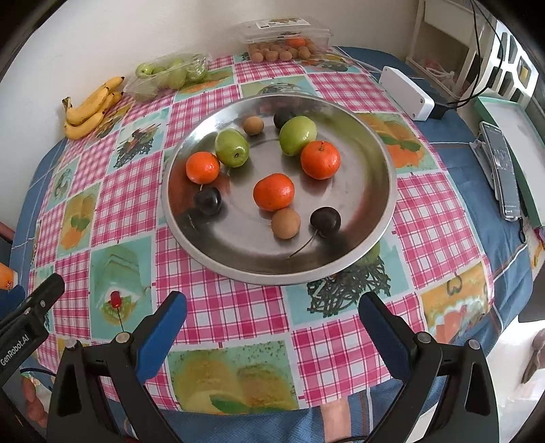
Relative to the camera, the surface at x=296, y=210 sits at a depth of 203 millimeters.
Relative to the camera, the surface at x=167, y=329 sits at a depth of 79 millimeters.
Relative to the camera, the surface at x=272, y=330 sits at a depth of 163 millimeters.
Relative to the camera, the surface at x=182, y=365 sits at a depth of 153 millimeters.
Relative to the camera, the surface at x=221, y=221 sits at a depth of 204 millimeters.
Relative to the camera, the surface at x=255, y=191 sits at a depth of 185 millimeters.
